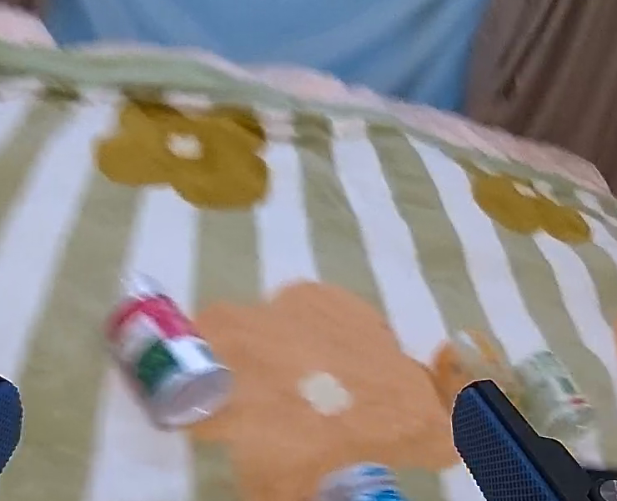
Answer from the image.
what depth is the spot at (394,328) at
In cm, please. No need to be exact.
57

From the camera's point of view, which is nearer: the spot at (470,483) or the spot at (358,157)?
spot at (470,483)

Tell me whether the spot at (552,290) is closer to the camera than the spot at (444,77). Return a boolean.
True

